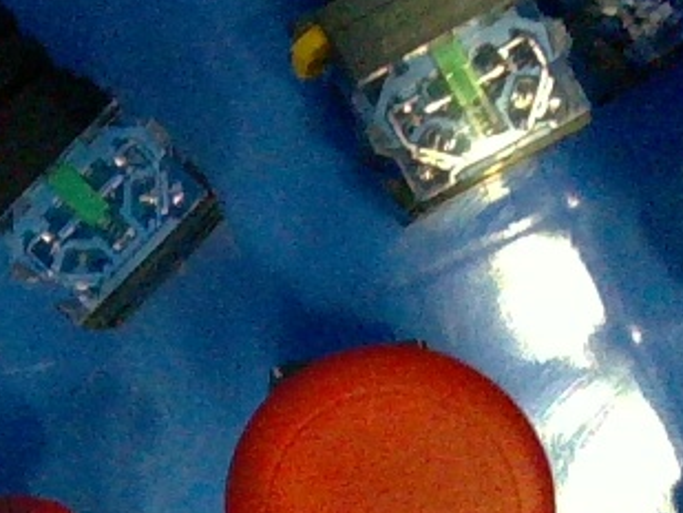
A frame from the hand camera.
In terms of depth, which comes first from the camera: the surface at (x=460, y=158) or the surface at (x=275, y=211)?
the surface at (x=460, y=158)
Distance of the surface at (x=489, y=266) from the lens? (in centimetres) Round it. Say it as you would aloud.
eighteen centimetres
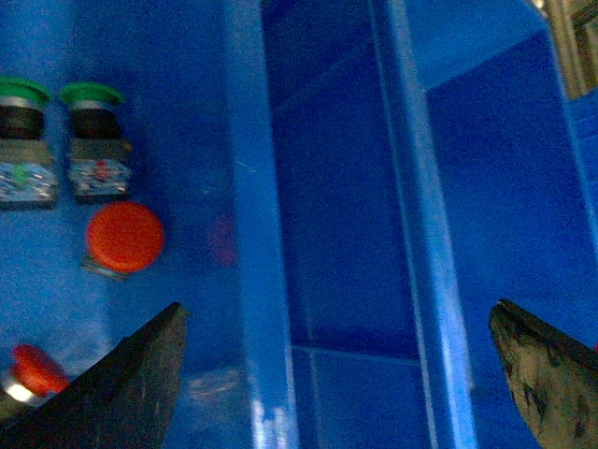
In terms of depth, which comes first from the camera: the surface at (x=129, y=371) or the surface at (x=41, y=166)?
the surface at (x=129, y=371)
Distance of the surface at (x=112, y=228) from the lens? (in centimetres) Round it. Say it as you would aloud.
twenty-one centimetres
